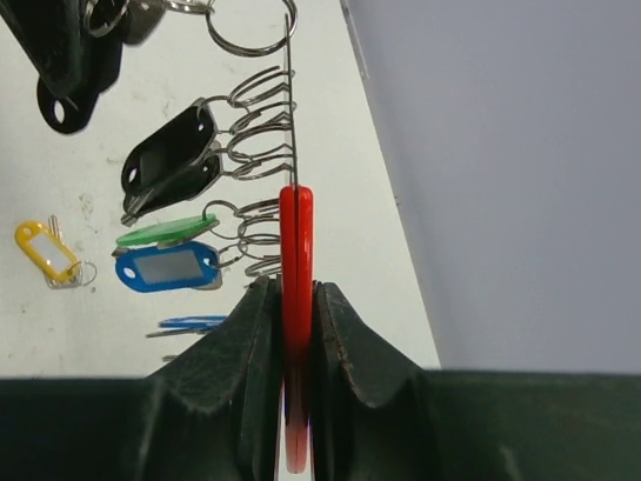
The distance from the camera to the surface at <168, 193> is 187 mm.
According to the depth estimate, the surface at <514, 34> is 692 mm from the camera.
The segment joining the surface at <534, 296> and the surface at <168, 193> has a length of 601 mm.
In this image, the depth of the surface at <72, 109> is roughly 146 mm.
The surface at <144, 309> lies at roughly 392 mm from the camera.
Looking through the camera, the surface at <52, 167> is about 370 mm away.
